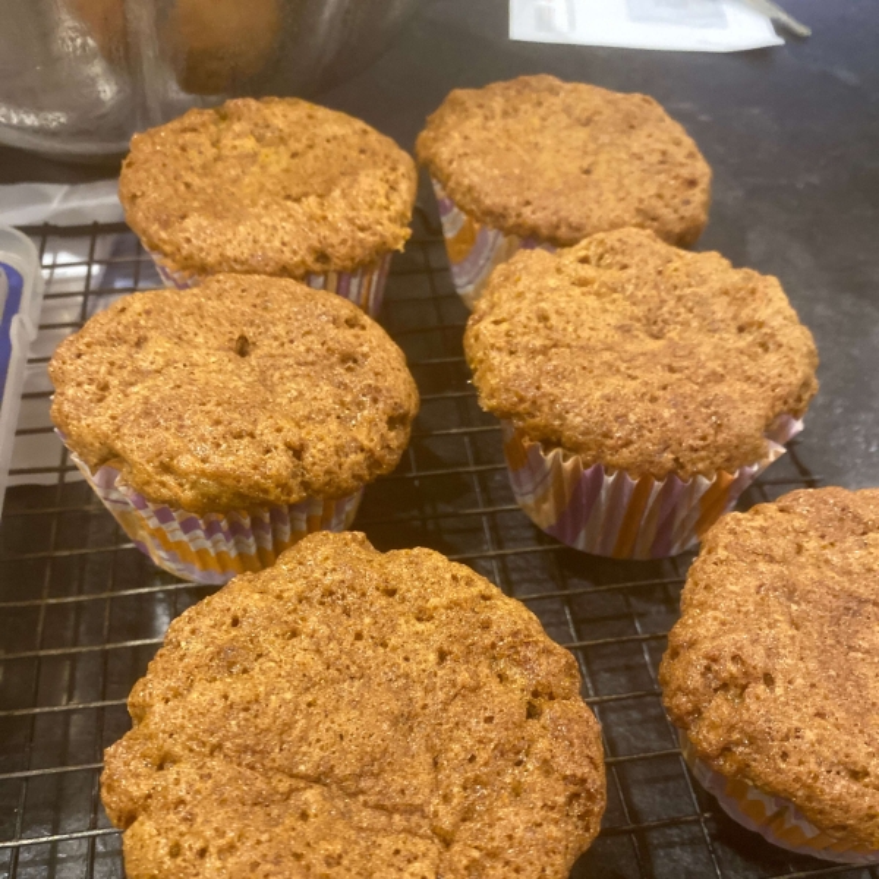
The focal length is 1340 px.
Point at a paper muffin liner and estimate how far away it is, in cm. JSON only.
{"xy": [624, 498], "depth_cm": 28.3}
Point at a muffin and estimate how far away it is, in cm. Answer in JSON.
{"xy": [230, 416], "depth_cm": 26.3}
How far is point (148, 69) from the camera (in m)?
0.318
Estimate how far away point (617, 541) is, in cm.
29.9
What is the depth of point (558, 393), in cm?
27.5
